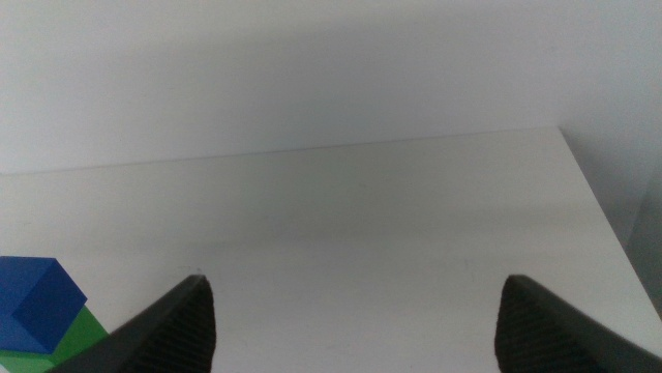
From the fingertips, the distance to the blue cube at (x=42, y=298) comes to 30.5 cm.
